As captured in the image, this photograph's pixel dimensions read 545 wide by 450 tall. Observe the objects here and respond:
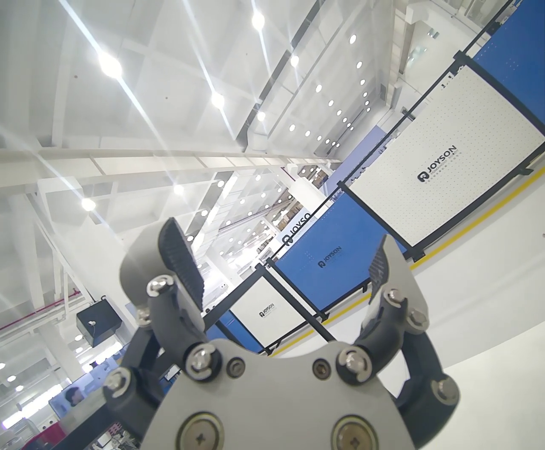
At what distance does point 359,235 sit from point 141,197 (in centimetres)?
825.9

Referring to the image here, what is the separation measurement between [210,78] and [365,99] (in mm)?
10311

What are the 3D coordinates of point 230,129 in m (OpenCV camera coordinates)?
(-2.143, -4.314, 9.101)

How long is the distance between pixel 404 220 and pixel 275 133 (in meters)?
10.10

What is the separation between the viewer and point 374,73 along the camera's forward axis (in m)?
11.75

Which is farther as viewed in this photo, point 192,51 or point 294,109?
point 294,109

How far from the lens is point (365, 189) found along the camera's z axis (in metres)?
2.23

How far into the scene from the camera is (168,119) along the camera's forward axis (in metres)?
7.02

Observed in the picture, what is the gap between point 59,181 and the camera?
4.39 m

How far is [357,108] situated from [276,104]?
6.22 meters

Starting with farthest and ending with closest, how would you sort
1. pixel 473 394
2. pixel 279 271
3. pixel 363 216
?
pixel 279 271
pixel 363 216
pixel 473 394

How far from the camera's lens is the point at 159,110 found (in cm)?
657.7

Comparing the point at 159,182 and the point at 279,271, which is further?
the point at 159,182

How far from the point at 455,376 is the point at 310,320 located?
37.1cm

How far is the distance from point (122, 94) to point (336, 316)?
7.71 metres

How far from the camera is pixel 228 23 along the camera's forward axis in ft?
19.62

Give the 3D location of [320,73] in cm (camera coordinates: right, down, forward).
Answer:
(209.2, -748.6, 978.9)

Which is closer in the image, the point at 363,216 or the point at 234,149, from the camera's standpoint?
the point at 363,216

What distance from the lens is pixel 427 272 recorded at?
5.947ft

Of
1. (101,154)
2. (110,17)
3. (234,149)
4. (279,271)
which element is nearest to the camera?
(279,271)

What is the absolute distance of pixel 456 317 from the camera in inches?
46.47

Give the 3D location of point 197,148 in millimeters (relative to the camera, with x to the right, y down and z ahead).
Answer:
(-3466, -3318, 8686)

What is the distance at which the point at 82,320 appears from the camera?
3.28m
